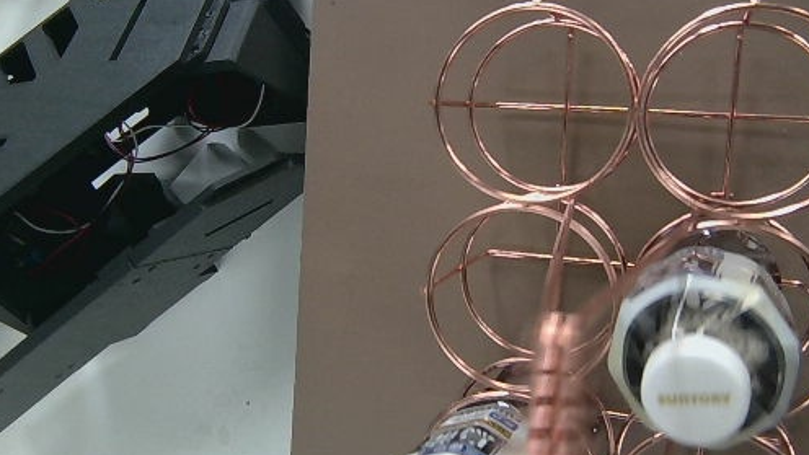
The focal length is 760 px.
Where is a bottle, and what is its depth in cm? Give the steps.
Pixel: (703, 361)
Endpoints: (618, 385), (788, 306)
Span in the image = √((788 - 618)² + (385 - 306)²) = 187 px
True span ≈ 6.6 cm
Depth = focal length · true span / span in the image = 760 · 6.6 / 187 = 26.8 cm
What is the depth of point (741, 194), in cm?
41.7
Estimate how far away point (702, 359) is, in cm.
25.1
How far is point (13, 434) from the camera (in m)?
0.676
